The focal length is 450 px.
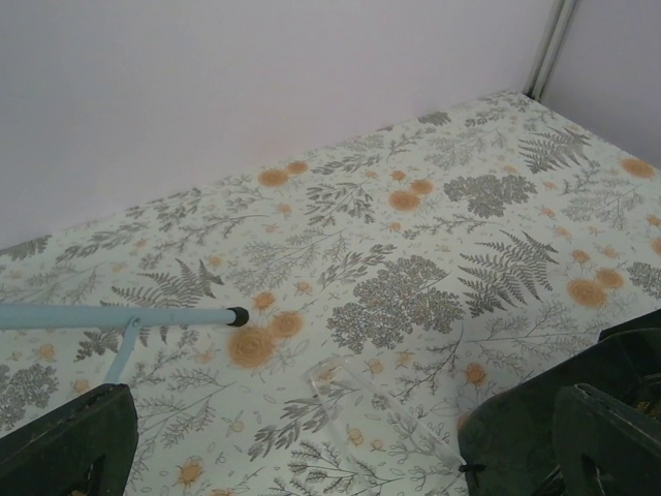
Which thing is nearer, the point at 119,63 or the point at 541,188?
the point at 119,63

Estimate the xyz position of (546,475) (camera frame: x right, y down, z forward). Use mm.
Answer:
(129, 136, 263)

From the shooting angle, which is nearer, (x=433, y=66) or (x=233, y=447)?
(x=233, y=447)

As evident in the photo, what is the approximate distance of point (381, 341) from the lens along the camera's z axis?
0.44 meters

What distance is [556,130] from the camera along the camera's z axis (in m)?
0.72

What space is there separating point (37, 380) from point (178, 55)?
35.0 cm

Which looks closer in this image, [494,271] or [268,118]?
[494,271]

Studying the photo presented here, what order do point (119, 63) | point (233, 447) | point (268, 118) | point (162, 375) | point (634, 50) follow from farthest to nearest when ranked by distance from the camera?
point (634, 50) → point (268, 118) → point (119, 63) → point (162, 375) → point (233, 447)

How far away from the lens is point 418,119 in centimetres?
73.3

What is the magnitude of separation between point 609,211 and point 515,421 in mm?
419

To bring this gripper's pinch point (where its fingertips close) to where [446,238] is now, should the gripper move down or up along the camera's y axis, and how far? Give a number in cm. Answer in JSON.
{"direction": "up", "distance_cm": 4.6}

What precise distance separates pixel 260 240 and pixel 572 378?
37.0cm

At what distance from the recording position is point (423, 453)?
0.36 meters

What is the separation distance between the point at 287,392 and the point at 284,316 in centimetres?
8.2

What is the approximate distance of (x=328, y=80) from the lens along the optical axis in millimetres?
600

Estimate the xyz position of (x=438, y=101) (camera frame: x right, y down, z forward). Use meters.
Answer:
(0.180, -0.243, 0.739)

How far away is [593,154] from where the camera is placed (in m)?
0.67

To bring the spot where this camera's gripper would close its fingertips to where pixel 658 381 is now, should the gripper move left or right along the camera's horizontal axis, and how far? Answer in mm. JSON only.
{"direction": "right", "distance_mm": 157}

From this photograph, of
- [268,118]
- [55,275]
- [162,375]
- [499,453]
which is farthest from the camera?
[268,118]

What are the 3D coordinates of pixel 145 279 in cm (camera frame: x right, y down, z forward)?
(-20.2, 3.4, 48.9)

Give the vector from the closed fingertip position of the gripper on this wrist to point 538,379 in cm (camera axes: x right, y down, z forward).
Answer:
(12.2, 4.5, 17.1)

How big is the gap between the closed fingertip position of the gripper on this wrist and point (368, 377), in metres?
0.33

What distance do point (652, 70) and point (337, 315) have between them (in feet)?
2.03

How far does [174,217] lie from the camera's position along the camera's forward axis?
559 millimetres

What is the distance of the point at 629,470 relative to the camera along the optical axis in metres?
0.07

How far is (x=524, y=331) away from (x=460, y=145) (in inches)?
13.29

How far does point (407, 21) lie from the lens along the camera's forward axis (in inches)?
23.82
